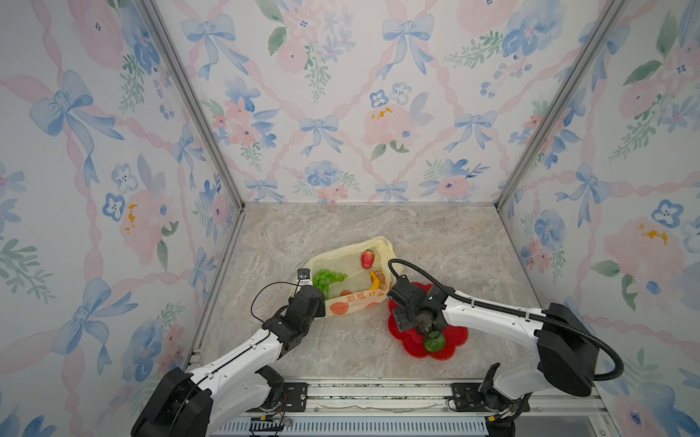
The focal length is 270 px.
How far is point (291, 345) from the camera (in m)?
0.62
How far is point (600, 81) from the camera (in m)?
0.77
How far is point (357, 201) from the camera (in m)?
1.25
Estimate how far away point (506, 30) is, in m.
0.76
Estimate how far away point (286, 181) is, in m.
1.17
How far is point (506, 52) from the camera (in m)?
0.80
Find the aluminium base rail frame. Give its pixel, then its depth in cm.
(326, 407), 74.3 cm
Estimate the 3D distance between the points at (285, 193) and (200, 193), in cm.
35.2
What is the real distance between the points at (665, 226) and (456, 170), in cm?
64.5
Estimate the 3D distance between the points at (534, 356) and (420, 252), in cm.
56.9
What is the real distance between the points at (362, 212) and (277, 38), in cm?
68.2
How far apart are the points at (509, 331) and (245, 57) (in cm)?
98.3
